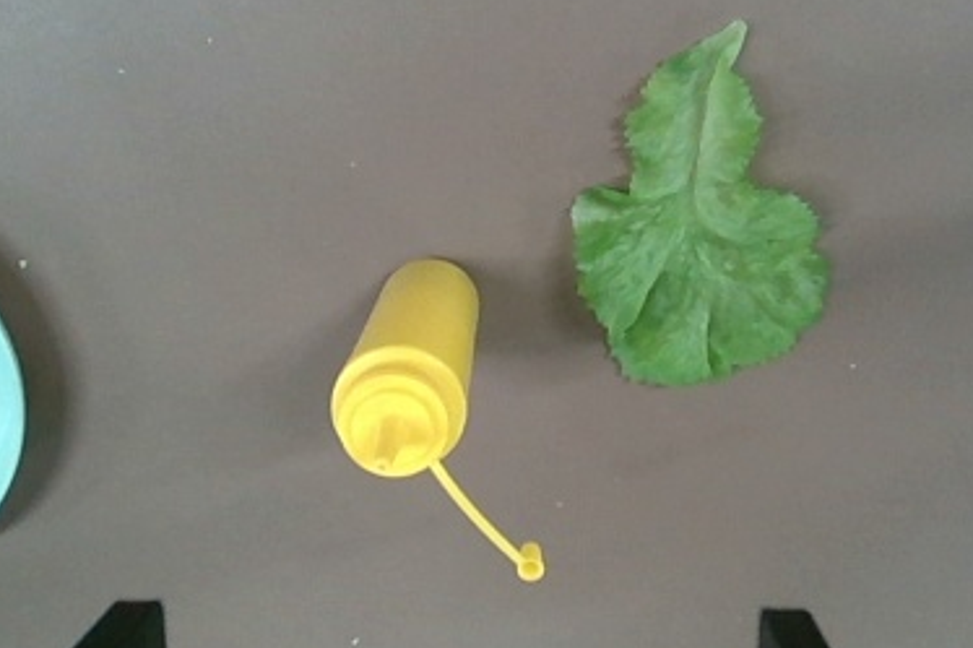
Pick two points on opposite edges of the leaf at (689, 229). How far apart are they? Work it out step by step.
Physical span ≈ 14.1 cm
Endpoints: (640, 99), (741, 367)
Apparent span = sqrt((741 - 640)^2 + (367 - 99)^2) = 286 px
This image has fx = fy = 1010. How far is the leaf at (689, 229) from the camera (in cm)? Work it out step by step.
Depth = focal length * physical span / apparent span = 1010 * 14.1 / 286 = 49.8 cm
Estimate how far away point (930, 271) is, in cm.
48.7
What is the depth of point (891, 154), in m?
0.471
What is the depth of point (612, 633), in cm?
53.7
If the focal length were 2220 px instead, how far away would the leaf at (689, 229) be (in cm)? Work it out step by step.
Depth = focal length * physical span / apparent span = 2220 * 14.1 / 286 = 109.4 cm
